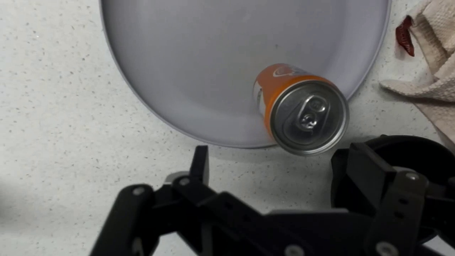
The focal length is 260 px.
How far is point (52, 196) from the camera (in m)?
0.314
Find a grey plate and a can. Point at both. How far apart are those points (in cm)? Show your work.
Grey plate: pixel (193, 47), depth ~ 26.1 cm
Can: pixel (300, 100), depth ~ 17.2 cm
Offset in the image plane ~ 10.4 cm
Depth offset = 26.1 - 17.2 = 8.9 cm
Distance = sqrt(offset in the image plane**2 + depth offset**2) = sqrt(10.4**2 + 8.9**2) = 13.7 cm
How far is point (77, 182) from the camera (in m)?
0.309
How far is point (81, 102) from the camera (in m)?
0.280
